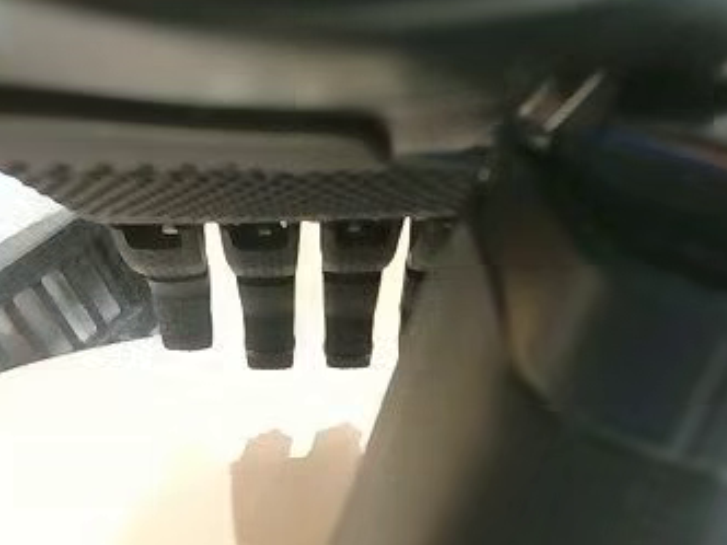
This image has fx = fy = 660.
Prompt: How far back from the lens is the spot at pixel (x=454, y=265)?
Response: around 6.4cm

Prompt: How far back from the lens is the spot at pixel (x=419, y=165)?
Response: around 7.5cm

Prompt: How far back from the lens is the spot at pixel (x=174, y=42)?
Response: around 5.7cm

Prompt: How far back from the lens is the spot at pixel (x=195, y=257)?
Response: around 13.6cm

